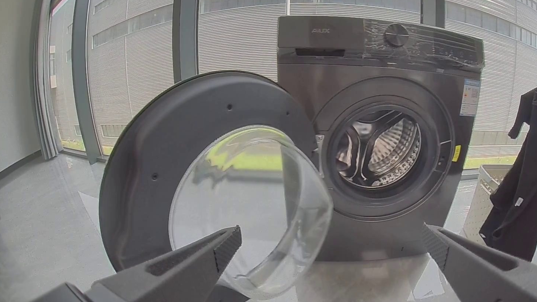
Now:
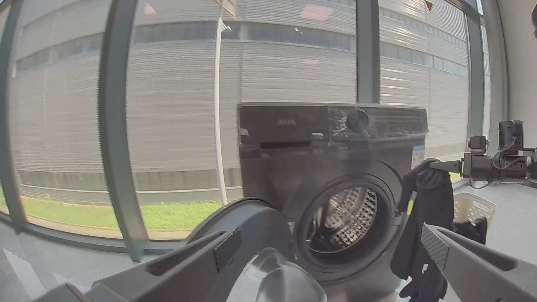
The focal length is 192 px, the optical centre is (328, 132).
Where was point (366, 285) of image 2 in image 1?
[394, 234]
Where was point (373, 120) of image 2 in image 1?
[415, 38]
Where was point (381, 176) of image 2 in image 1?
[424, 105]
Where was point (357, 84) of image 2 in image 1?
hidden
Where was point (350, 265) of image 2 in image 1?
[379, 202]
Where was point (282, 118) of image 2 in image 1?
[318, 28]
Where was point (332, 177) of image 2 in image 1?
[367, 93]
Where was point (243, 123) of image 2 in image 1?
[282, 32]
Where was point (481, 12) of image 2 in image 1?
out of view
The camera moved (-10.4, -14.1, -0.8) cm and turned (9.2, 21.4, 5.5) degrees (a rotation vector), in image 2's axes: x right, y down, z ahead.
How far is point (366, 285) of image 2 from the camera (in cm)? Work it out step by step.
Same point in image 1: (394, 234)
Lens distortion: too large to triangulate
Depth ~ 61.8 cm
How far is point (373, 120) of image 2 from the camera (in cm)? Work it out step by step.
Same point in image 1: (415, 38)
Lens distortion: too large to triangulate
Depth ~ 52.9 cm
